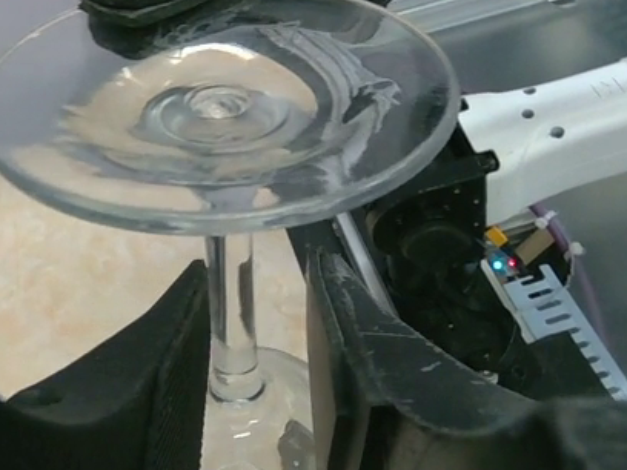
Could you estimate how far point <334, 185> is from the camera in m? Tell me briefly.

Roughly 0.092 m.

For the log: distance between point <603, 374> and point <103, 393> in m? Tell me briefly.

About 0.426 m, straight-line.

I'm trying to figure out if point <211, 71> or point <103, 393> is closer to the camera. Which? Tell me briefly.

Going with point <103, 393>.

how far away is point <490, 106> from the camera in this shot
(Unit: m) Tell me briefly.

Looks like 0.380 m.

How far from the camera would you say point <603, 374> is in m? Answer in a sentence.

Point <603, 374> sits about 0.442 m away.

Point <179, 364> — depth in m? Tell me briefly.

Around 0.097 m.

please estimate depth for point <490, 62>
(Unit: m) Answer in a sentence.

I'd say 0.627 m.

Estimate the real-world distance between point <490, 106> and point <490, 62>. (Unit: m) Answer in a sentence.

They're about 0.271 m apart.

